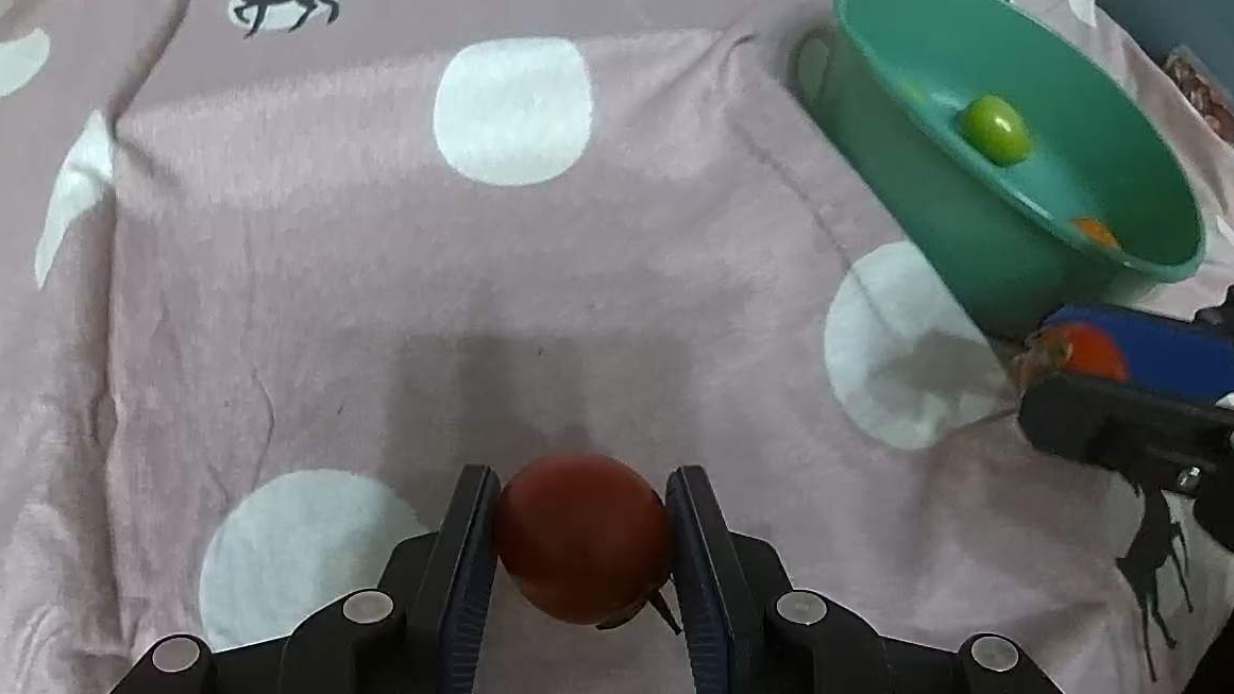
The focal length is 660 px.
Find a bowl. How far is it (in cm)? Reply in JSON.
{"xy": [929, 163], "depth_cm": 19.6}
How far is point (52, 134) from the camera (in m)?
0.228
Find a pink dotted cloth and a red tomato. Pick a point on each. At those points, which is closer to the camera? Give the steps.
Pink dotted cloth: pixel (336, 249), depth ≈ 21.8 cm
Red tomato: pixel (580, 534), depth ≈ 10.1 cm
Depths: 10.1 < 21.8
Closer: red tomato
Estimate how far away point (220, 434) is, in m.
0.170
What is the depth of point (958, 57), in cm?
30.5
